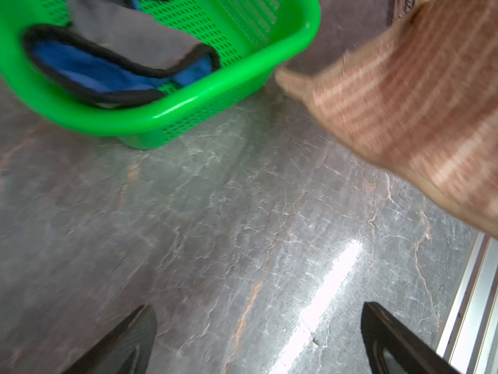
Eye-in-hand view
**If you guide a person sharing the camera's view toward the grey cloth located at (124, 30) by clock directions, with 12 straight ahead, is it closer to 9 o'clock or 3 o'clock?
Options: 9 o'clock | 3 o'clock**
9 o'clock

**Hit the grey cloth located at (124, 30) sideways toward the farthest side edge of the frame. Which way is that, right or left?
Options: left | right**
right

